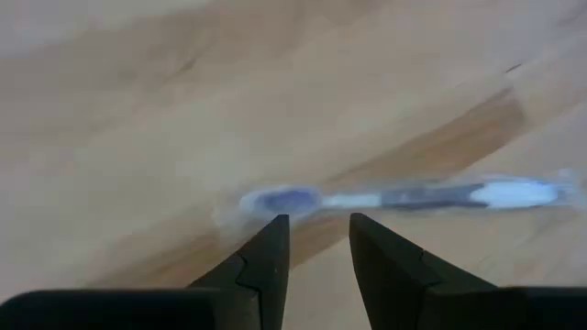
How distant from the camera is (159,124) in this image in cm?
12.5

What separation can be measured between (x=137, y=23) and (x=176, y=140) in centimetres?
5.6

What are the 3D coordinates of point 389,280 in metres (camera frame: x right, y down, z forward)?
(0.023, 0.028, 0.073)

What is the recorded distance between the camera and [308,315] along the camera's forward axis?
0.13 meters

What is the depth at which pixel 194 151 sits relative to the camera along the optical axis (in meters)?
0.13

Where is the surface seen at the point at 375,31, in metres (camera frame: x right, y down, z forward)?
(0.043, -0.074, 0.160)

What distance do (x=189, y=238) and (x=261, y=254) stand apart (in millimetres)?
61

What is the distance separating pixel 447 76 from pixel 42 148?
0.641 ft

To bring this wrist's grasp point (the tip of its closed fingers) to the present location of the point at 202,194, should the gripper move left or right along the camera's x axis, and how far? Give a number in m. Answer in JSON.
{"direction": "left", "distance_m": 0.049}

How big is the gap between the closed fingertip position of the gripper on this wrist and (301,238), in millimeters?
26

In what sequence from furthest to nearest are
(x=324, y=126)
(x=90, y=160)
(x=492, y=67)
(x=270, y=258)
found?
(x=492, y=67) → (x=324, y=126) → (x=90, y=160) → (x=270, y=258)

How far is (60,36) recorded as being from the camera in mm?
121

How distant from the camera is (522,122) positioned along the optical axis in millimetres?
175

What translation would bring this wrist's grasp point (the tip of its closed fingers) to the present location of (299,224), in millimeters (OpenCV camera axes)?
(-8, 6, 22)

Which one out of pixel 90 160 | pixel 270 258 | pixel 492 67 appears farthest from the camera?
pixel 492 67

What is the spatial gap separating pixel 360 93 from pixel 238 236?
92 mm

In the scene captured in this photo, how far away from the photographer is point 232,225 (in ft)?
0.41

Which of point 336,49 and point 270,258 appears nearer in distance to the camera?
point 270,258

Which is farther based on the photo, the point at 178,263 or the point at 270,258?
the point at 178,263

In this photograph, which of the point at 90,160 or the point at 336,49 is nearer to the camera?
the point at 90,160

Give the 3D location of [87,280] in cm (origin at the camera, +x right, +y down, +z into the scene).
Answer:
(-7.7, 4.2, 10.9)

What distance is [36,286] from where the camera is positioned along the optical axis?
105mm

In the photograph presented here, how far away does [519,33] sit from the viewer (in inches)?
7.35

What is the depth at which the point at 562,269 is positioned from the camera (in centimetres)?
16.4

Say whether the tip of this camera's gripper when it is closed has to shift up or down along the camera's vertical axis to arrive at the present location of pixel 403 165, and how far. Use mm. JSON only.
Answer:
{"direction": "up", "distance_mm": 20}

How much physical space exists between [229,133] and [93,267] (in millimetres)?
74

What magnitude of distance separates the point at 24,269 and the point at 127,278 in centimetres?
3.4
